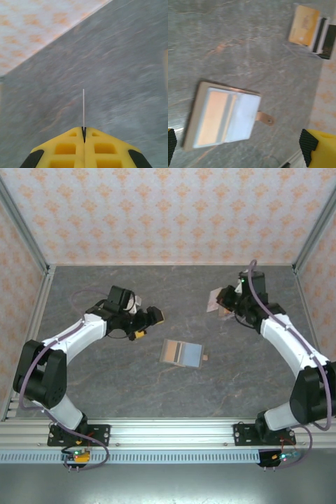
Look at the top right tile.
displacement to the orange card @ (x=303, y=25), fingertip origin, gripper axes
Measure in centimetres. Tell me briefly.

Estimate: 15.6 cm right, 5.7 cm up and 28.8 cm forward.

End effector frame, image vertical: up or down toward the black-and-white striped card @ (x=323, y=36)? Tell me briefly.

Should be up.

Work out how far left or right the orange-tinted card @ (x=213, y=120) is from the claw. Measure in centimetres. Tell me briefly.

Roughly 3.8 cm left for the orange-tinted card @ (x=213, y=120).

Where does the card holder @ (x=225, y=119) sit, left or right, with respect to the gripper? Tell me briefly.

Left!

Do we move right or left to line up with the black-and-white striped card @ (x=323, y=36)? Tell me briefly.

Right, no doubt.

What's the distance from my viewpoint to the card holder @ (x=225, y=119), in centimetres? Tell me briefly.

Around 23.5 cm.

Distance the end effector must still advance to draw level with the black-and-white striped card @ (x=323, y=36), in centimetres? Tell me briefly.

29.7 cm from the fingertips.

